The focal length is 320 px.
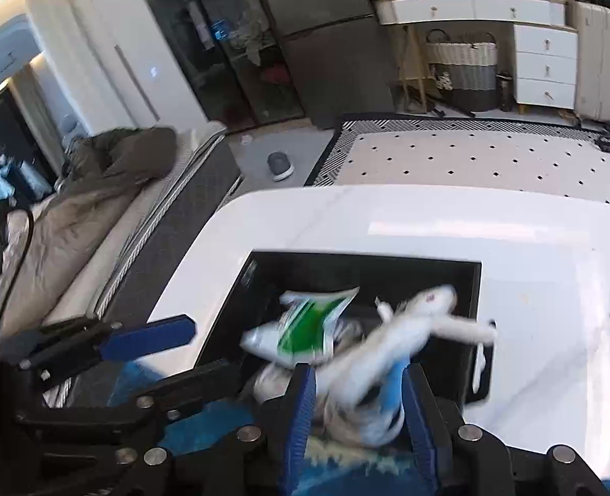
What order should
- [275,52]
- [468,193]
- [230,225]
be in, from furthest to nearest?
[275,52], [230,225], [468,193]

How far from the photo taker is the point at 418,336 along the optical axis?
0.431 feet

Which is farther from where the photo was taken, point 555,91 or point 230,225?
point 555,91

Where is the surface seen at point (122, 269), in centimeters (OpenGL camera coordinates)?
(-49.2, -3.8, -75.3)

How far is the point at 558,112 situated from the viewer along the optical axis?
3.968 ft

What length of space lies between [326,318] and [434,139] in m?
1.439

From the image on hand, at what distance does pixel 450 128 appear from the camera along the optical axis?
1410mm

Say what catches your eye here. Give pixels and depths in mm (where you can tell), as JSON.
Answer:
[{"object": "pouch", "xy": [312, 326], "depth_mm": 189}, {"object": "bin", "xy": [369, 258], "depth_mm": 190}, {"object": "dotted rug", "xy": [499, 155], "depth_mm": 1160}, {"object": "white toy", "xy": [395, 342]}, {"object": "brown coat", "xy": [99, 181], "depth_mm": 808}]

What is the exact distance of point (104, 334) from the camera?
0.137 meters

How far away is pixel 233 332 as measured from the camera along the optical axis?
21.1cm

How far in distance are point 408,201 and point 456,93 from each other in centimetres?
158.8

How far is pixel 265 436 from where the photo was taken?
0.072m

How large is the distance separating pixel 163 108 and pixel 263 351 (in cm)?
245.9

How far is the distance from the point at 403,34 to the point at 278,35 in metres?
0.676

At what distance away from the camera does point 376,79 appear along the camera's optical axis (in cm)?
149.4

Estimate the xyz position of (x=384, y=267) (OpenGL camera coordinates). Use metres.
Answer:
(0.048, -0.011, -0.188)

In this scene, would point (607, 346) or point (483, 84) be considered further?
point (483, 84)

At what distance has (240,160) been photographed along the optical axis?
6.326 feet
